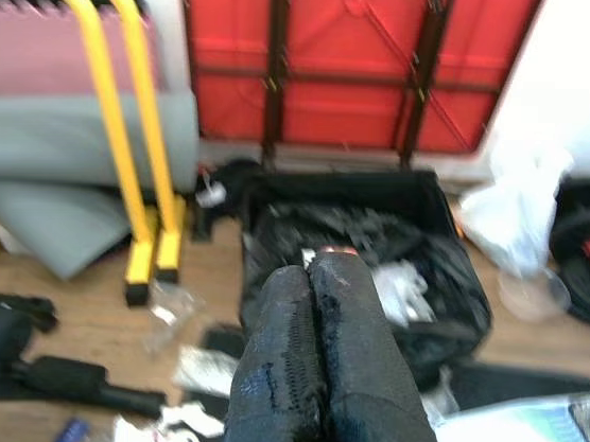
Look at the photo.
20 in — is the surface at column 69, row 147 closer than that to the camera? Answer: no
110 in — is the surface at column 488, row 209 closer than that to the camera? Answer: yes
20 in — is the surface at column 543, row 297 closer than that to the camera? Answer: no
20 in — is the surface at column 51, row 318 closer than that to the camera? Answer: no
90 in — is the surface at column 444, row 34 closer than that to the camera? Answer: yes
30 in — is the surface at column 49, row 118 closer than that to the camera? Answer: no
